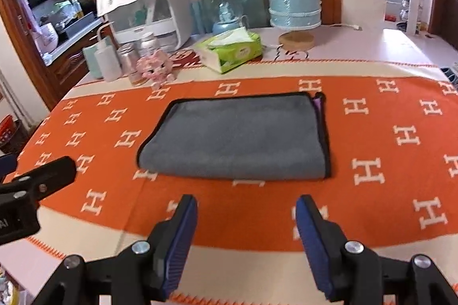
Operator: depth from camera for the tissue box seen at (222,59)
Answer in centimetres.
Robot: about 54.0 cm
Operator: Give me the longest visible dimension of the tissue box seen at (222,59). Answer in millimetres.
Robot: about 160 mm
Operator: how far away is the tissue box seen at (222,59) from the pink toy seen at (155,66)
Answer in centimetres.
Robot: about 16.2 cm
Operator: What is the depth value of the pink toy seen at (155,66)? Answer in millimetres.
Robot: about 542 mm
